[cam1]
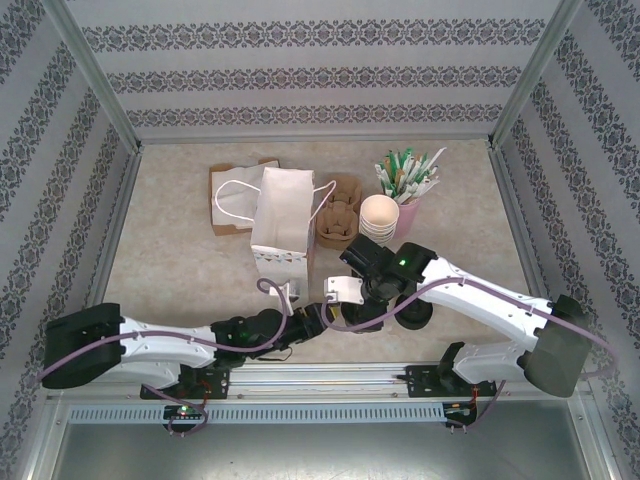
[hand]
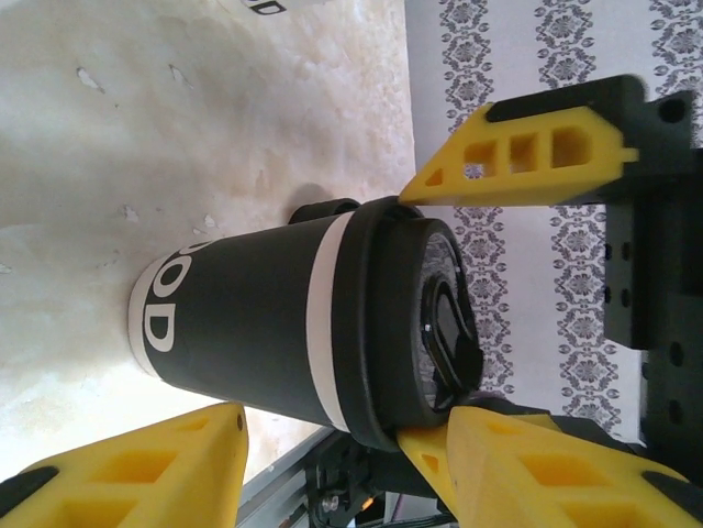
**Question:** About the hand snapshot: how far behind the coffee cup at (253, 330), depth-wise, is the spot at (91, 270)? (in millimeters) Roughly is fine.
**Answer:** 28mm

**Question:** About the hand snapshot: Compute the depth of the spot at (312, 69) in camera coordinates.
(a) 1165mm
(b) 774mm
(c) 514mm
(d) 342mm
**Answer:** d

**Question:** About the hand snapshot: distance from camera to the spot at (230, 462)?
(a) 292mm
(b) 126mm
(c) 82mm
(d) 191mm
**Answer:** c

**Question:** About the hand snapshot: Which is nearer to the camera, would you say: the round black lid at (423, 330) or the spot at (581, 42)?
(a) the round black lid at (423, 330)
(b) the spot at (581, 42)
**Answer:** a

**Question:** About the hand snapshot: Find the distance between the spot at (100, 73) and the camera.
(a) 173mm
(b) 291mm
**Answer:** a

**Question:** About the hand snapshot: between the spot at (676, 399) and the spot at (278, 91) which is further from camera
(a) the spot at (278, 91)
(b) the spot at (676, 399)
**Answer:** a

